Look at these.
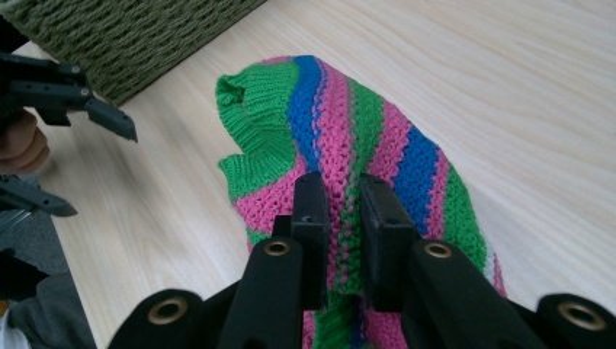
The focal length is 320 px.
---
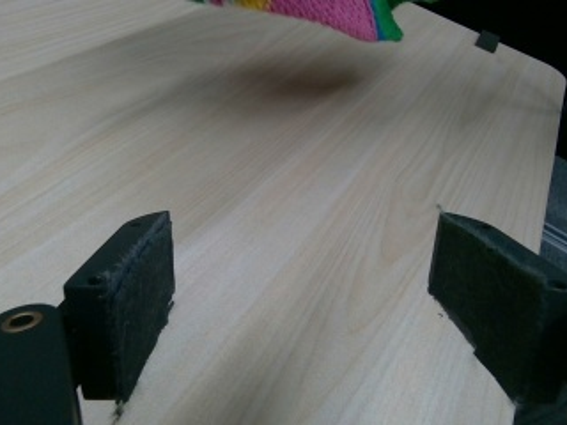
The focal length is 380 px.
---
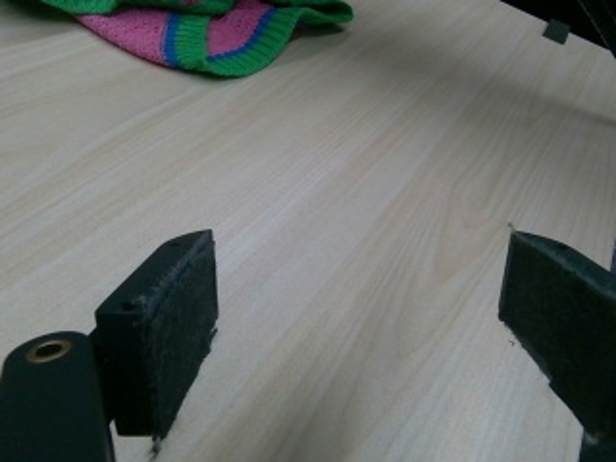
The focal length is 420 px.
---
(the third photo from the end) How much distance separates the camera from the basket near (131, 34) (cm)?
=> 31.1
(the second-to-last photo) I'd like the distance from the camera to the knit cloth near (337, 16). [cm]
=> 21.3
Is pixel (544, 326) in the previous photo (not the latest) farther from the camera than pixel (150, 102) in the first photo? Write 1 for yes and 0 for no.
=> 0
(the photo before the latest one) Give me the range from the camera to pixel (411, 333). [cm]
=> 16.2
